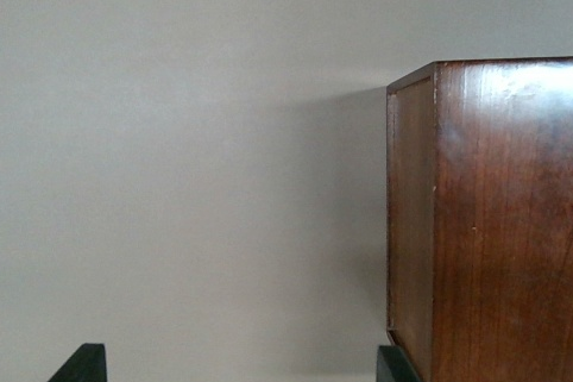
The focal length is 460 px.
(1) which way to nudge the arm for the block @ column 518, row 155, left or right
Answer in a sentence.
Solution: Relative to the end effector, the block @ column 518, row 155 falls on the right.
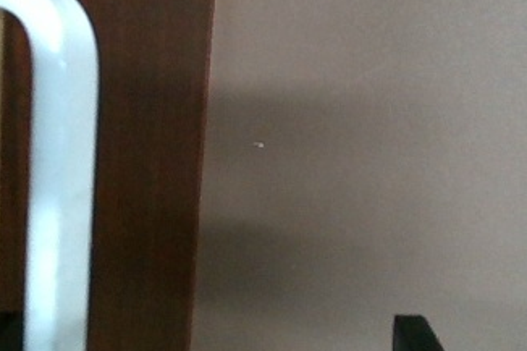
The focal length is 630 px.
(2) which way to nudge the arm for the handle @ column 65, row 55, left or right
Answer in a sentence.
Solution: Relative to the end effector, the handle @ column 65, row 55 falls on the left.
